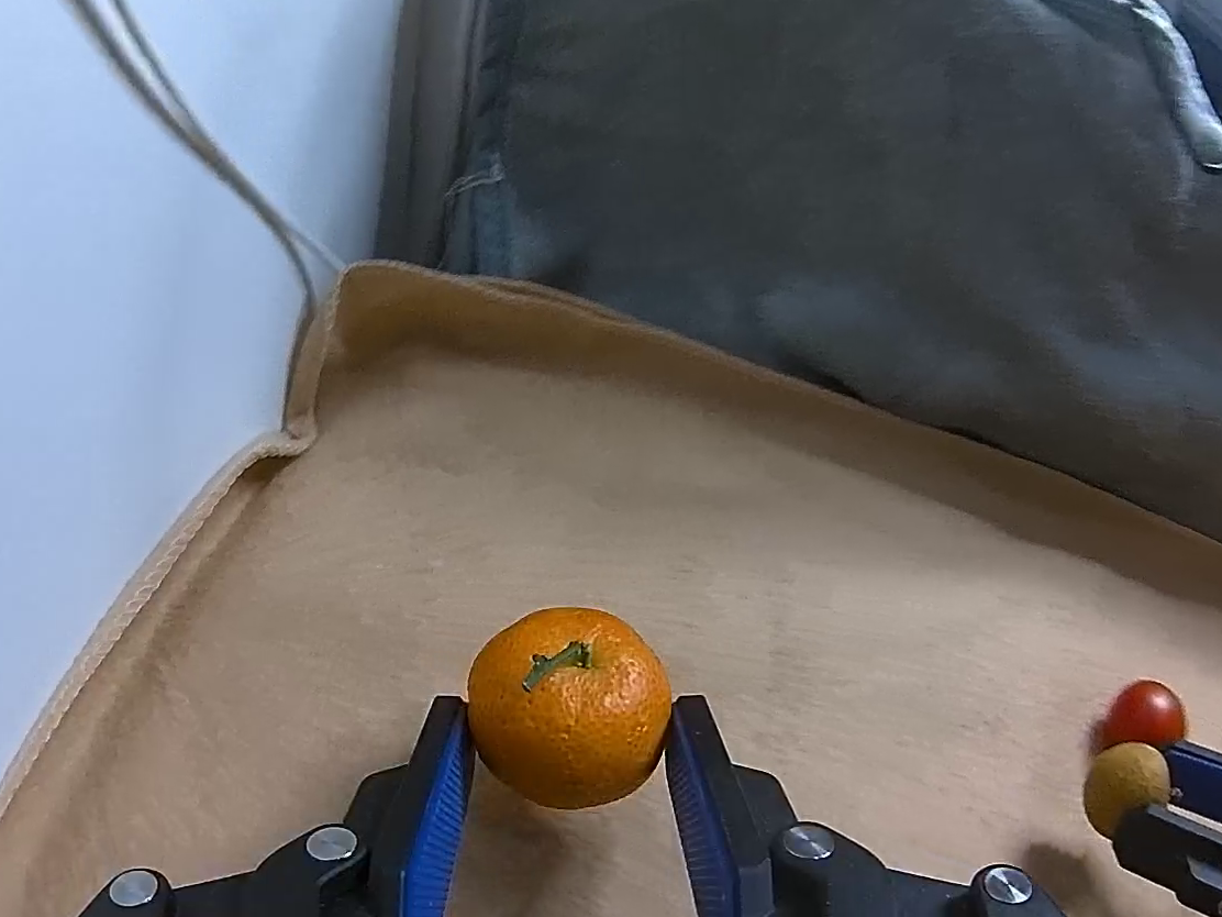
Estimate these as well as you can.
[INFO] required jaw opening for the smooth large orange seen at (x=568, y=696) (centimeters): 3.4
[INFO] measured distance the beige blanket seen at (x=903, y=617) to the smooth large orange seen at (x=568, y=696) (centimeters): 13.0
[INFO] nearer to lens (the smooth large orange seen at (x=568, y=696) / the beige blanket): smooth large orange
